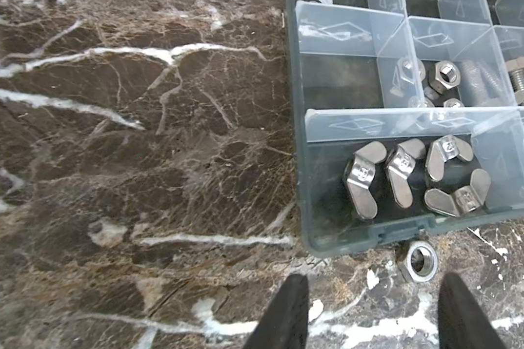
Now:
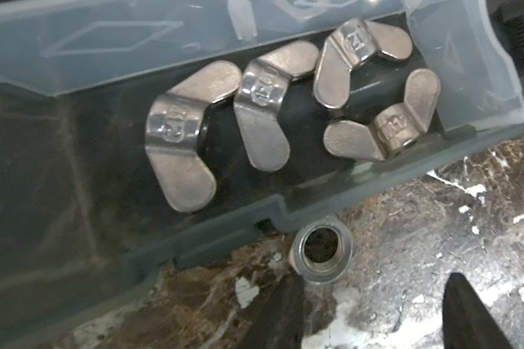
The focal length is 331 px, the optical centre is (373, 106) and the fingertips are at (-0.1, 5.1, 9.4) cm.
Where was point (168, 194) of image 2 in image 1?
[356, 206]
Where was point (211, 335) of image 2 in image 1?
[351, 301]
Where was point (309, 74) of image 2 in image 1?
[422, 159]
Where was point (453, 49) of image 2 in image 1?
[502, 161]
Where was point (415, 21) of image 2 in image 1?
[477, 141]
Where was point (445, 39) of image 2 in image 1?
[498, 155]
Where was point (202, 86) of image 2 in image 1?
[370, 153]
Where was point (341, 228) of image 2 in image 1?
[430, 252]
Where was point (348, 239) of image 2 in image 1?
[433, 260]
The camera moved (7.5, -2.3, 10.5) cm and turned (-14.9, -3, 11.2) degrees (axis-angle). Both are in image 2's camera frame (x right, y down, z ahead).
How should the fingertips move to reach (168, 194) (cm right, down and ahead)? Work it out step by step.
Same point in image 1: (356, 206)
Lens distortion: small
Without the rotation = (356, 206) rotated by (14.9, 3, -11.2) degrees = (384, 117)
Shift in x = 384 - 168 = 216 px
Pixels from centre = 384 - 373 = 11 px
Depth = (focal length * move right - pixels from centre * move ahead) / shift = (331 * 7.5 - 11 * 10.5) / 216 = (2482.5 - 115.5) / 216 = 2367 / 216 = 11.0 cm
Right of the camera ~ -6.9 cm
Down from the camera ~ 2.7 cm
Offset = (right, down, depth) - fingertips = (-6.9, 2.7, 11.0) - (-0.1, 5.1, 9.4) = (-6.8, -2.4, 1.6) cm
Between the fingers? no
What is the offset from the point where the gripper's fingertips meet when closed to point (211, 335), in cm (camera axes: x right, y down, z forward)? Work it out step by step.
Same point in image 1: (351, 301)
Lens distortion: small
Without the rotation = (351, 301) rotated by (14.9, 3, -11.2) degrees = (396, 198)
Shift in x = 396 - 211 = 185 px
Pixels from centre = 396 - 373 = 23 px
Depth = (focal length * move right - pixels from centre * move ahead) / shift = (331 * 7.5 - 23 * 10.5) / 185 = (2482.5 - 241.5) / 185 = 2241 / 185 = 12.1 cm
Right of the camera ~ -6.0 cm
Down from the camera ~ 7.9 cm
Offset = (right, down, depth) - fingertips = (-6.0, 7.9, 12.1) - (-0.1, 5.1, 9.4) = (-5.9, 2.8, 2.7) cm
Between the fingers? no
